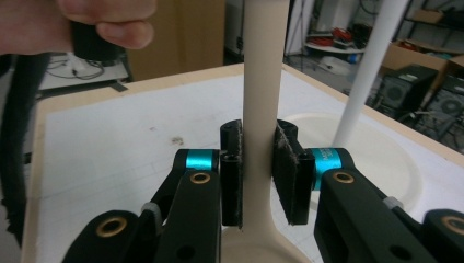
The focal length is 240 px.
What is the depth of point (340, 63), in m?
2.598
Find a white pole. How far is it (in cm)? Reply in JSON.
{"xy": [350, 119], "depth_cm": 29.4}
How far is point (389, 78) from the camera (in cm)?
142.5
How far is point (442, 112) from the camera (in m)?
1.363
